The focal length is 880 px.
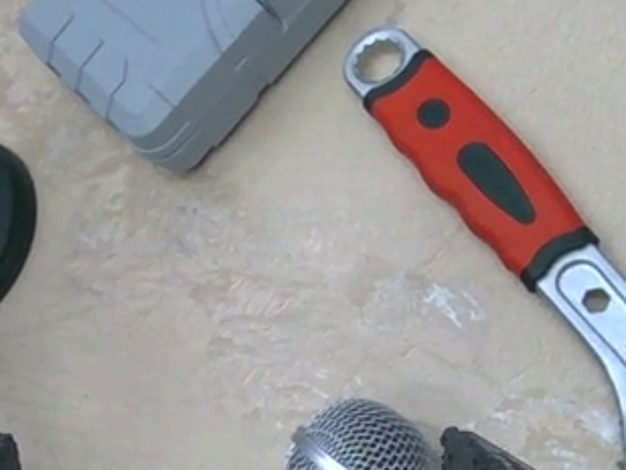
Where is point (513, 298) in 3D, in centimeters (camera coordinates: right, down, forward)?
(7.3, 2.4, 33.0)

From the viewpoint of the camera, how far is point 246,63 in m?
0.380

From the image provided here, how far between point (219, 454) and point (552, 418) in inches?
5.10

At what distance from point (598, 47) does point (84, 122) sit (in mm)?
241

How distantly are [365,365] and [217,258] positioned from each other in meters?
0.086

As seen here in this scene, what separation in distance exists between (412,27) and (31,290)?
213mm

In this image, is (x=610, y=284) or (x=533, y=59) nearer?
(x=610, y=284)

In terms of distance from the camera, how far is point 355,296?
35.3 centimetres

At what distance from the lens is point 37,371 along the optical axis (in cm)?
39.9

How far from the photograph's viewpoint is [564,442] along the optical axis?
304mm

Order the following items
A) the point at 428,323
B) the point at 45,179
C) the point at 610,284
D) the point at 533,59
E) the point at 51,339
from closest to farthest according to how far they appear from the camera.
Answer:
1. the point at 610,284
2. the point at 428,323
3. the point at 533,59
4. the point at 51,339
5. the point at 45,179

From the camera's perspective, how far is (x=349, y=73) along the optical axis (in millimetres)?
381

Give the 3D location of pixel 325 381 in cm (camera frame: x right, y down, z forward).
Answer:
(0.4, 5.8, 34.5)

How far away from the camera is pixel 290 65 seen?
0.408 meters

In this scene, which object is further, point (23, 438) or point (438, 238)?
point (23, 438)

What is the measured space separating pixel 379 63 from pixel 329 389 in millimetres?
141

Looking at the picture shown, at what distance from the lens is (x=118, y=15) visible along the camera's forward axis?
0.393 metres

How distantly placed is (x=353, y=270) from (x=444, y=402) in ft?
0.217

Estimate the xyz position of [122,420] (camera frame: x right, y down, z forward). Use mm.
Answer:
(-83, 81, 372)

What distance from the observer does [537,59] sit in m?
0.364

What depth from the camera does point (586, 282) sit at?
0.312m

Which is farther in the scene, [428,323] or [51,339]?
[51,339]

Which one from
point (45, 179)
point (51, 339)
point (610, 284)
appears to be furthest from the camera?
point (45, 179)
